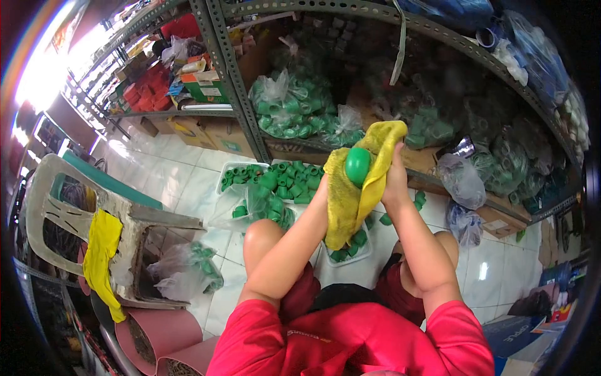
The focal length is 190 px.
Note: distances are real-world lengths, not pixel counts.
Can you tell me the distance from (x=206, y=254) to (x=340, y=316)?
0.733m

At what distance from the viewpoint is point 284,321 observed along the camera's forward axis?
0.333 m

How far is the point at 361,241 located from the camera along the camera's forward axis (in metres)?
0.731

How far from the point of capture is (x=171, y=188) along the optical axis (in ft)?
3.374

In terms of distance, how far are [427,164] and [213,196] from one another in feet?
3.280

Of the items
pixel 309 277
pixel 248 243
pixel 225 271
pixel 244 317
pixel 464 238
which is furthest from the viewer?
pixel 225 271

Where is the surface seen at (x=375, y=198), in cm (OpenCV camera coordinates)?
(13.9, 1.0, 35.6)

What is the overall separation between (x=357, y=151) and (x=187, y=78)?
2.347 feet

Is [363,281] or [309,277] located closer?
[309,277]

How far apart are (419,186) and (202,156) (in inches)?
49.53

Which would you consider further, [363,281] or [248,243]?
[363,281]

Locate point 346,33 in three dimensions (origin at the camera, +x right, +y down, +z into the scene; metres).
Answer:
(0.192, -0.715, 0.633)

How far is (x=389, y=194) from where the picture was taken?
1.147 ft

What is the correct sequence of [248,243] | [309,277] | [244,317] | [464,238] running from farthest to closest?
[464,238] > [309,277] > [248,243] > [244,317]

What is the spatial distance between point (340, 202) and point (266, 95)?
43.9 cm

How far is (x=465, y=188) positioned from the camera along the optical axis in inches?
18.95

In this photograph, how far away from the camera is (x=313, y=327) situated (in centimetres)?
29.1

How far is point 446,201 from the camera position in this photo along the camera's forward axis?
2.832 feet

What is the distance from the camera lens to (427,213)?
828 millimetres

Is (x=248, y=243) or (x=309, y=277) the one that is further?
(x=309, y=277)

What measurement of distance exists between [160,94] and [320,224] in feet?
3.290

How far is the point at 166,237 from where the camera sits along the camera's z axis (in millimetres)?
901

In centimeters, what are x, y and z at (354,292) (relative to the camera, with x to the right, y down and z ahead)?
(12.7, 24.7, 42.4)
